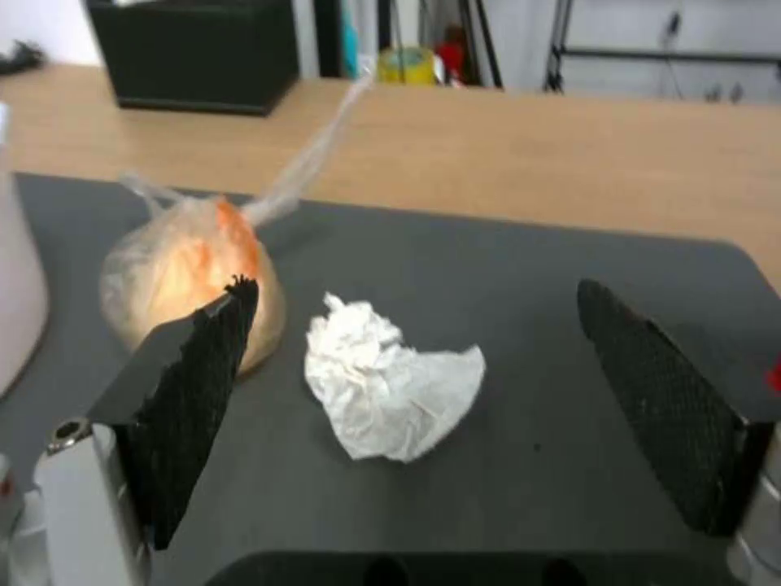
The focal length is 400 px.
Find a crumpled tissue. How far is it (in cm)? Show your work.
Position in the image: (390, 390)
Edges: (304, 358), (460, 420)
Span in pixels = sqrt((460 - 304)^2 + (420 - 358)^2) = 168 px
Actual span: about 8.6 cm
Distance = focal length * actual span / span in pixels = 400 * 8.6 / 168 = 20.5 cm
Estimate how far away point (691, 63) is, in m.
2.37
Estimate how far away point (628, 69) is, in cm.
245.3
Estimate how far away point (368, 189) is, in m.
0.37
